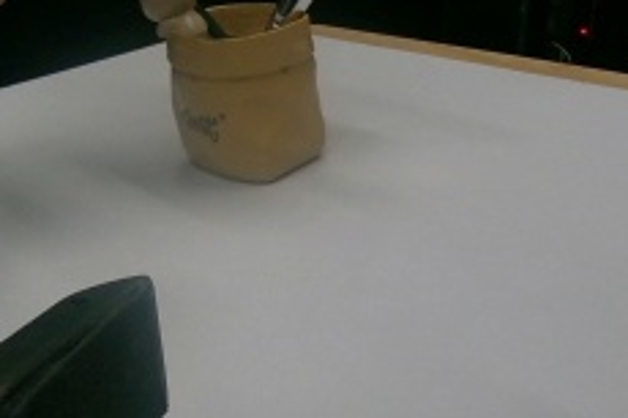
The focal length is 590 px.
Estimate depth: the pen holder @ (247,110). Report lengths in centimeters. 29.7 cm.
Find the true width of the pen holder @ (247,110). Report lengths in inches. 3.1 in.
